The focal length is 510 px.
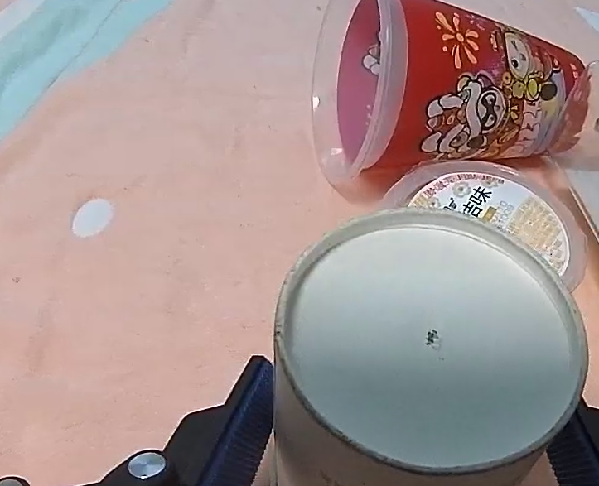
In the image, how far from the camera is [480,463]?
0.212 feet

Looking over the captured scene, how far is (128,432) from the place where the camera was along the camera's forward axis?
0.482ft

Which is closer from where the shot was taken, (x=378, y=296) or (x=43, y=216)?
(x=378, y=296)

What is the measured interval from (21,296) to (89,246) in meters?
0.036

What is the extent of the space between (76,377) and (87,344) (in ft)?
0.042

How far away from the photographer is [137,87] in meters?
0.270

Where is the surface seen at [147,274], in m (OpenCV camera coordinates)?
(-0.058, 0.012, 0.188)

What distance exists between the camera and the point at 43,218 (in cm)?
20.7

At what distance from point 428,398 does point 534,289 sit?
0.029 metres

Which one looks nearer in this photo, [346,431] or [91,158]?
[346,431]

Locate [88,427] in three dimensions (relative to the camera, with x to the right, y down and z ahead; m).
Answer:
(-0.070, 0.058, 0.147)

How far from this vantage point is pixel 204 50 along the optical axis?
29.5 cm

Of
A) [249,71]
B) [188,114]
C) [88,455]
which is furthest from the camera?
[249,71]

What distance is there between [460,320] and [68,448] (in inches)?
5.11

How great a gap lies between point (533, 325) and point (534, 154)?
0.528 ft

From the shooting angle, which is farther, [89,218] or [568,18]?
[568,18]

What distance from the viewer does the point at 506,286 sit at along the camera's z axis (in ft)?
0.279

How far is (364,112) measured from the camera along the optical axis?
235 millimetres

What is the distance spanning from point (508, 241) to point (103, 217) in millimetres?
170

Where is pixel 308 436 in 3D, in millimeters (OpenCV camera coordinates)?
(1, 31, 78)

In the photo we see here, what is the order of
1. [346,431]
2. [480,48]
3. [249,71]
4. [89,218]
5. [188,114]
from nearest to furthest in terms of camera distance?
[346,431] < [480,48] < [89,218] < [188,114] < [249,71]

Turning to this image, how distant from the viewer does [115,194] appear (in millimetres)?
216

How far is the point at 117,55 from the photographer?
0.968 feet
